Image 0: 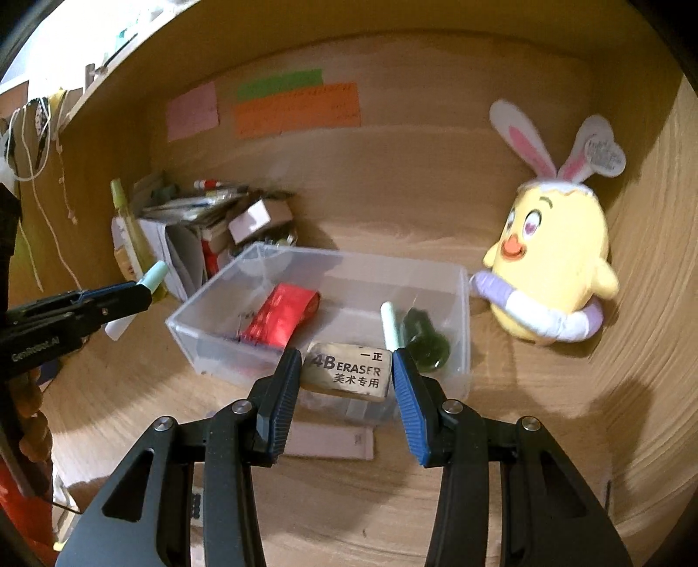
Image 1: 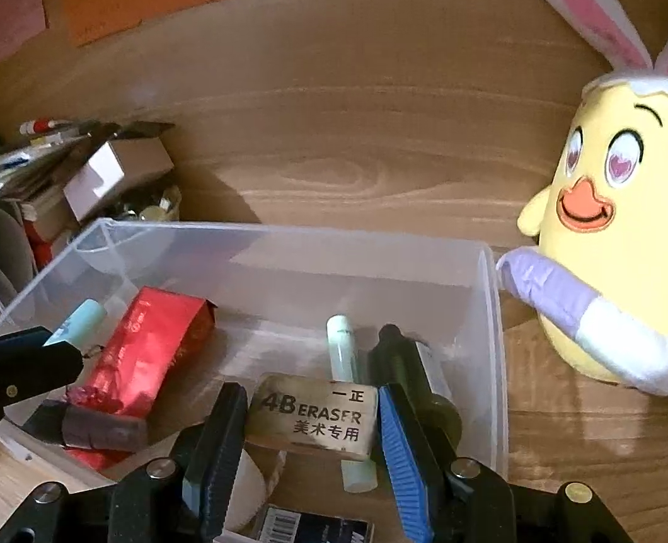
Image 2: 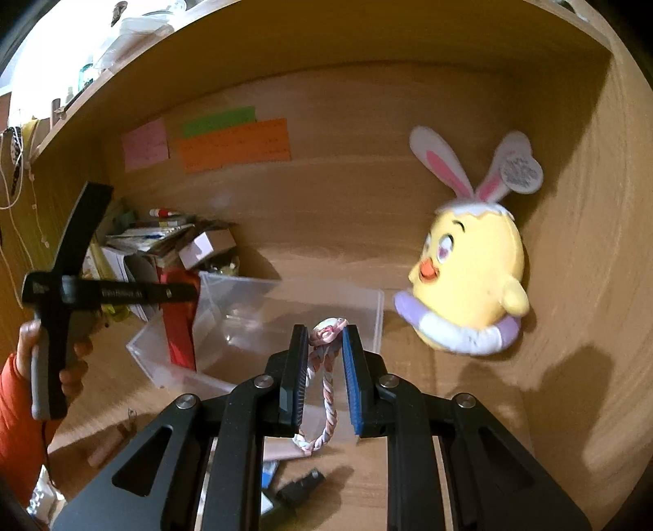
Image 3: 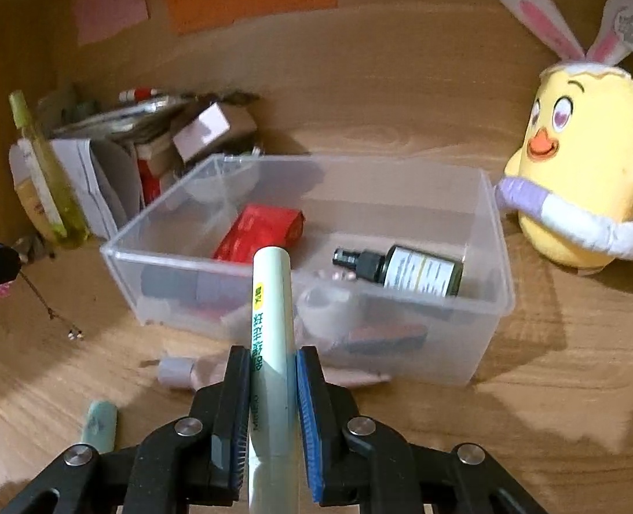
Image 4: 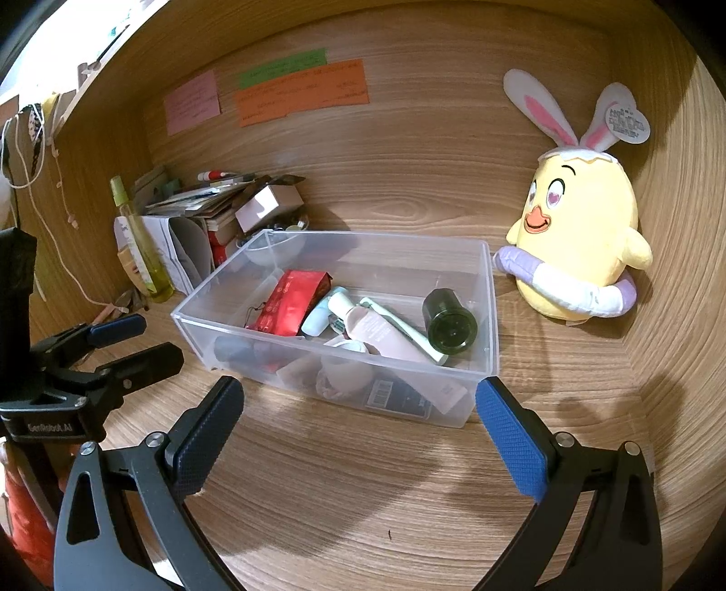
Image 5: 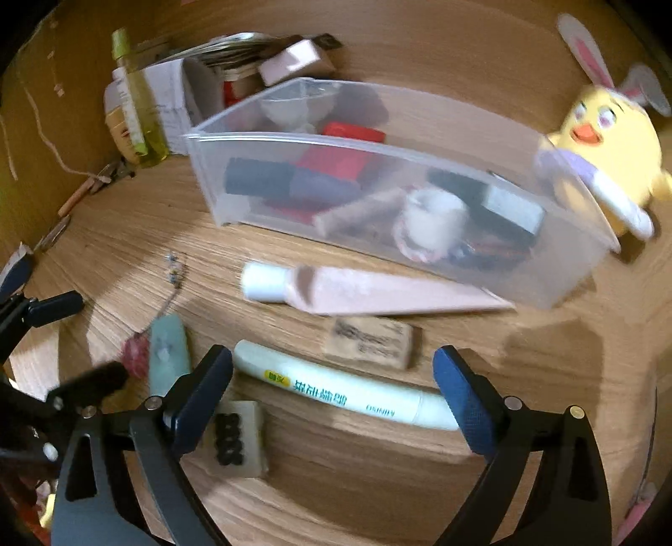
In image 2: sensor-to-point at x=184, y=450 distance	4 cm
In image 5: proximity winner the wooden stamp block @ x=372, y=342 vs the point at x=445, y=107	The wooden stamp block @ x=372, y=342
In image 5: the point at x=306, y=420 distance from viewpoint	11 cm
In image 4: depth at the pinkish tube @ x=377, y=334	24 cm
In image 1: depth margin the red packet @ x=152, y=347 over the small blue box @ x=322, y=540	8 cm
